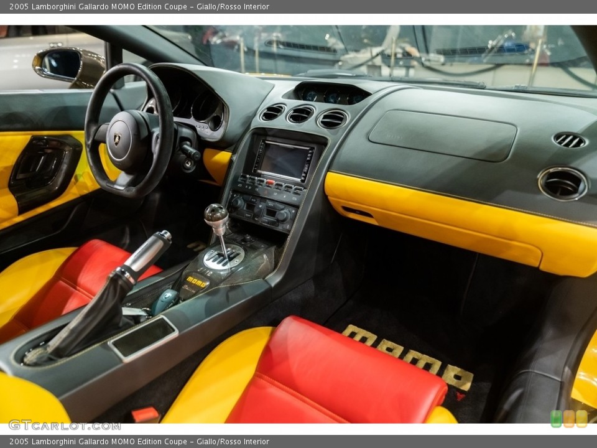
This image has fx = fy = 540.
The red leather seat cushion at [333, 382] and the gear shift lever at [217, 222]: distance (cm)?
approx. 41.9 centimetres
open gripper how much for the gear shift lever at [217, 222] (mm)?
approx. 44 millimetres
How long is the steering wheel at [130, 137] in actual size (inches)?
approx. 11.6 inches
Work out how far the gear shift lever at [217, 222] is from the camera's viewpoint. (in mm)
approx. 1179 millimetres
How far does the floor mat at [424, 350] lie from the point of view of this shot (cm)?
approx. 141.4 centimetres
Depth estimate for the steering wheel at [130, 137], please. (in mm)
approx. 1182 millimetres
